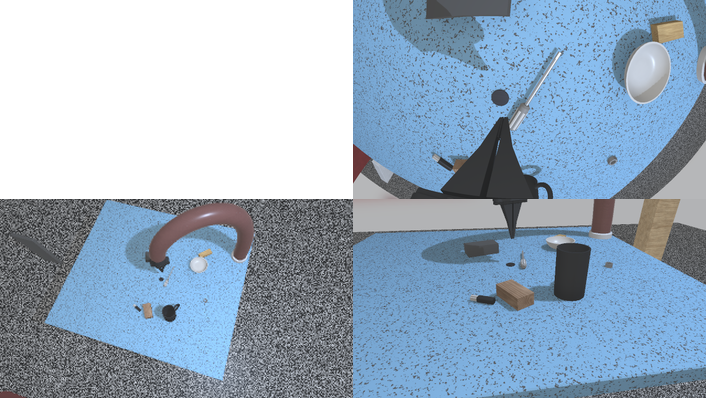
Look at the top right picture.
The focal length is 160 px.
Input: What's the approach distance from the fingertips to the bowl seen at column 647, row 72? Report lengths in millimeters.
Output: 69 millimeters.
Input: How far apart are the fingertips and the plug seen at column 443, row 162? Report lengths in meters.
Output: 0.226 meters.
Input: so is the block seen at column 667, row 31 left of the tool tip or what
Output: No.
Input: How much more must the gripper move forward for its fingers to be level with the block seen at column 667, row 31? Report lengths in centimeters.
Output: 5.7 centimeters.
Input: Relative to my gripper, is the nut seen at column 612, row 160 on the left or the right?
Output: Right.
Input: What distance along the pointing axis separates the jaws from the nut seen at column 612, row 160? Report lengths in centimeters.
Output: 6.2 centimeters.
